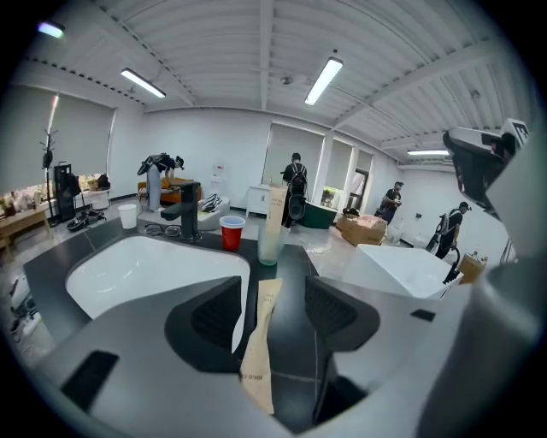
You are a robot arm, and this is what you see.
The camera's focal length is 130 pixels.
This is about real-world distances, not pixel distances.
* **est. distance the point at (369,168) to the point at (214,207):** 462 cm
* **the point at (215,186) distance from lens:** 284 cm
* **the point at (369,168) distance to camera:** 347 cm
* **viewer distance to the point at (281,176):** 339 cm
* **camera-to-point at (281,115) distance:** 286 cm
